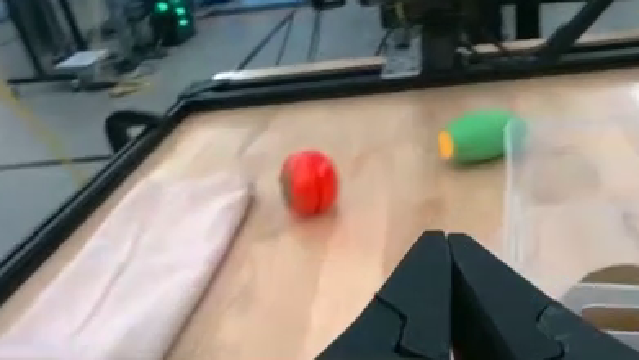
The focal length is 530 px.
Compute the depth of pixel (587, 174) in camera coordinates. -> It's 434mm away.
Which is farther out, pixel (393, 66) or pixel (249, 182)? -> Pixel (393, 66) lies farther out.
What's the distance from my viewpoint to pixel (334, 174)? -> Roughly 463mm from the viewpoint.
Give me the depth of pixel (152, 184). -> It's roughly 540mm from the lens.
